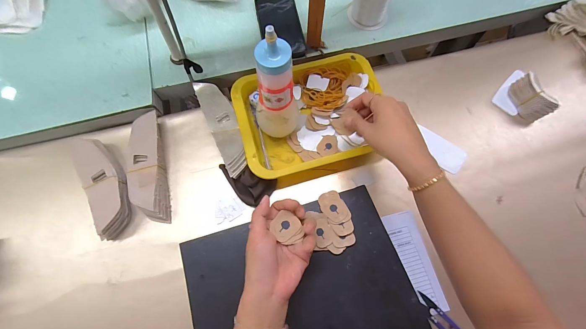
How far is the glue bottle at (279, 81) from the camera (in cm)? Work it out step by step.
Opposite edges: (273, 26), (276, 137)
Real size: about 16.1 cm
Apparent size = sqrt((276 - 273)^2 + (137 - 26)^2) = 111 px
Focal length: about 270 px
Depth = focal length * real size / apparent size = 270 * 16.1 / 111 = 39.2 cm
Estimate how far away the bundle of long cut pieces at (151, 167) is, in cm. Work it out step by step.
Opposite edges: (142, 115), (157, 222)
Real size: about 17.8 cm
Apparent size = sqrt((157 - 142)^2 + (222 - 115)^2) = 108 px
Depth = focal length * real size / apparent size = 270 * 17.8 / 108 = 44.5 cm
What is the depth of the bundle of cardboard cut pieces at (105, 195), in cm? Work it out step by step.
Opposite edges: (83, 138), (116, 238)
Real size: about 16.8 cm
Apparent size = sqrt((116 - 83)^2 + (238 - 138)^2) = 105 px
Depth = focal length * real size / apparent size = 270 * 16.8 / 105 = 43.2 cm
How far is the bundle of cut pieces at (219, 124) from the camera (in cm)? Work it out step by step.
Opposite edges: (197, 82), (236, 178)
Real size: about 17.9 cm
Apparent size = sqrt((236 - 197)^2 + (178 - 82)^2) = 104 px
Depth = focal length * real size / apparent size = 270 * 17.9 / 104 = 46.5 cm
